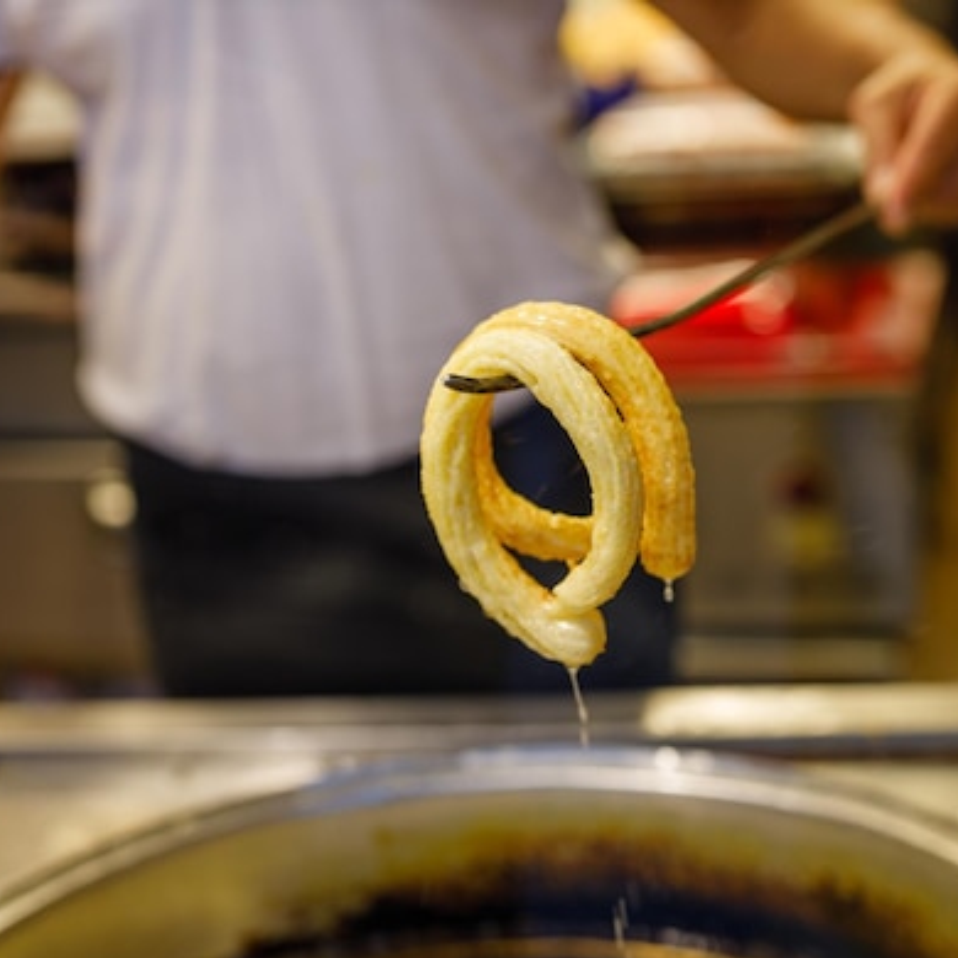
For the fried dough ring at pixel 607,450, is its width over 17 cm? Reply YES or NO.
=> NO
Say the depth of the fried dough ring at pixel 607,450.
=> Estimated at 39.2 in.
